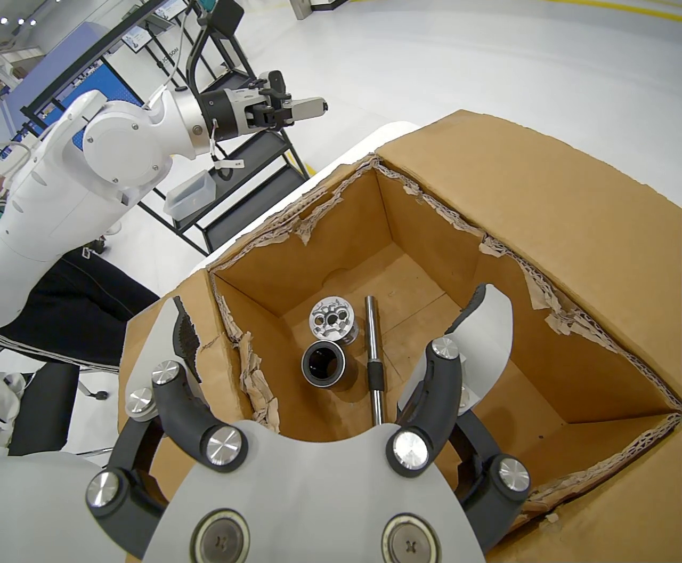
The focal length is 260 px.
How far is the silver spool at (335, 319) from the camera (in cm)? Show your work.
Actual size ~ 5.9 cm
Opposite edges: (310, 314), (357, 324)
Size in the image = sqrt((357 - 310)**2 + (324 - 314)**2) = 48 px
Distance = focal length * actual size / size in the image = 260 * 5.9 / 48 = 32.0 cm
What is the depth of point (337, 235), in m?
0.33
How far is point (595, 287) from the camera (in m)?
0.14
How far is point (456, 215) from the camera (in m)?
0.21
